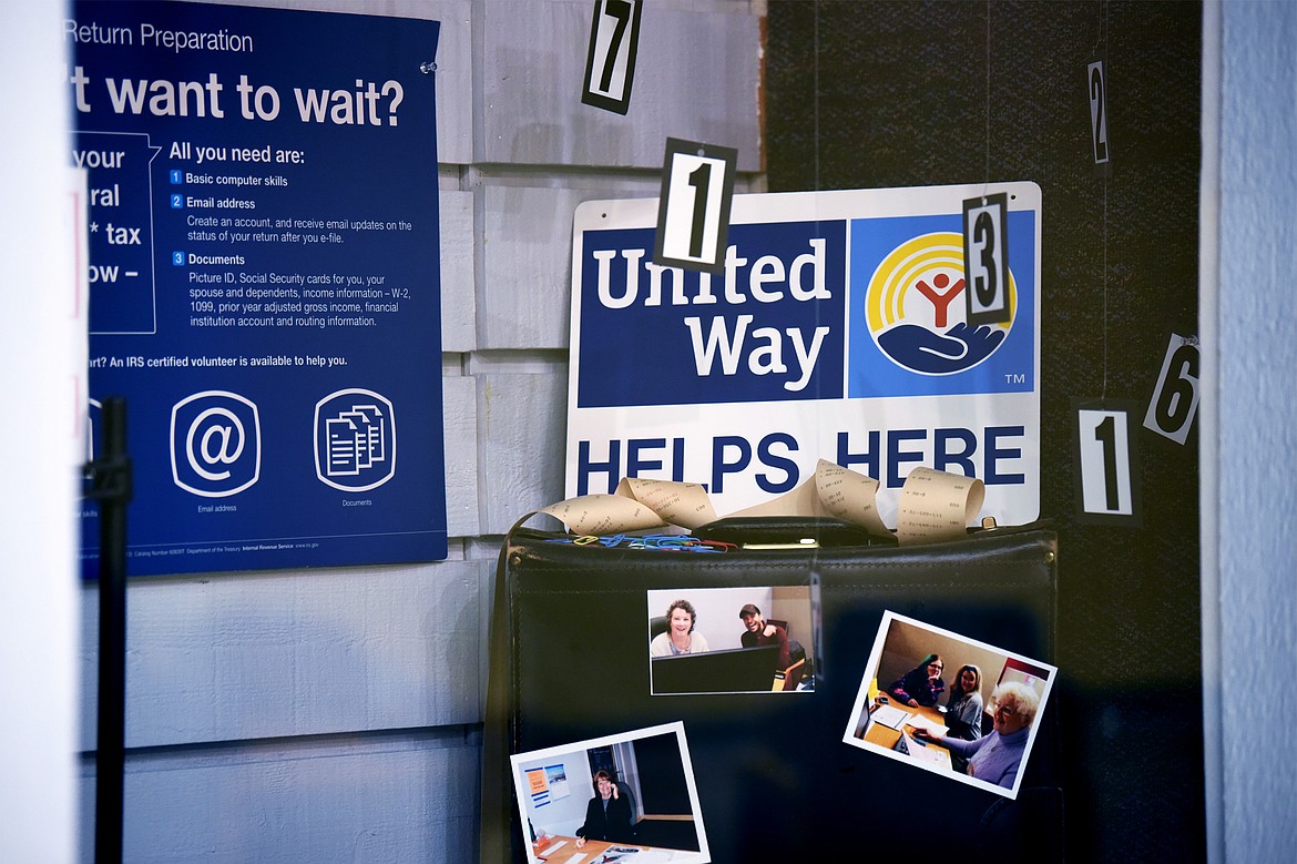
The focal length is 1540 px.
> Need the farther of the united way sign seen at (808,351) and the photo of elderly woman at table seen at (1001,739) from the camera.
the united way sign
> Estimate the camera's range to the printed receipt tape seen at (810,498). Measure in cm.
~148.8 cm
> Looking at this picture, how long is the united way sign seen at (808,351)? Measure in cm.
~45.4 cm
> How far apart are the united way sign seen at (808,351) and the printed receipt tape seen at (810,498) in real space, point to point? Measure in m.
~0.146 m
